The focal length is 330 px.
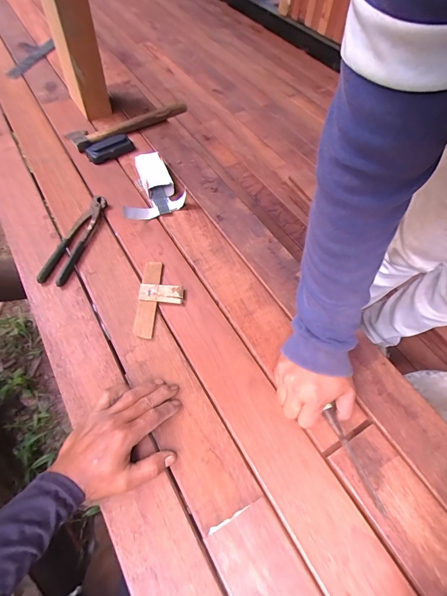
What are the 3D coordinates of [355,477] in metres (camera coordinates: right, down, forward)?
(0.174, 0.236, 0.432)

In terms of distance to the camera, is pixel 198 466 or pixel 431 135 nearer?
pixel 431 135

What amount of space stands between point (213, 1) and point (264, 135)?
1336 mm

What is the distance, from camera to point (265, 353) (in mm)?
522

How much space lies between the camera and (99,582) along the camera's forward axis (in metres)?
1.04

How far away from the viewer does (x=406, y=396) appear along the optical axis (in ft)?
1.62

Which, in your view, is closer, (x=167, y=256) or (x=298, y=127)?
(x=167, y=256)

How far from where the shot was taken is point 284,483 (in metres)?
0.42

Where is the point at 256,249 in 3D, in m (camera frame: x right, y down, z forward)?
(0.064, -0.093, 0.634)

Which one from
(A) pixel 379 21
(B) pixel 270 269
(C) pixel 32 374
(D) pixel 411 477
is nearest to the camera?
(A) pixel 379 21

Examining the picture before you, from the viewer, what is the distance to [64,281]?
567mm

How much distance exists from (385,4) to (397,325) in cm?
74.7

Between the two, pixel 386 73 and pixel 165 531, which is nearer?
pixel 386 73

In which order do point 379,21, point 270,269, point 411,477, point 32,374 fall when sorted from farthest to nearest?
point 32,374 > point 270,269 > point 411,477 > point 379,21

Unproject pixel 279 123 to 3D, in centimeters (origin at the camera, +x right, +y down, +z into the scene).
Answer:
(27.3, -85.3, 160.7)

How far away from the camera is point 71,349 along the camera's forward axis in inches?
19.81

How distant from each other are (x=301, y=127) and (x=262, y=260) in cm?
125.5

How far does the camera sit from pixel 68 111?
83.0 centimetres

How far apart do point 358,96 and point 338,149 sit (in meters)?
0.04

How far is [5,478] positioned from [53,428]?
35.6 cm

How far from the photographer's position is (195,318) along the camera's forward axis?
552mm

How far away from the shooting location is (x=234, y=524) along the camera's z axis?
39.8 cm

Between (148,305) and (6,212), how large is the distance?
0.36m
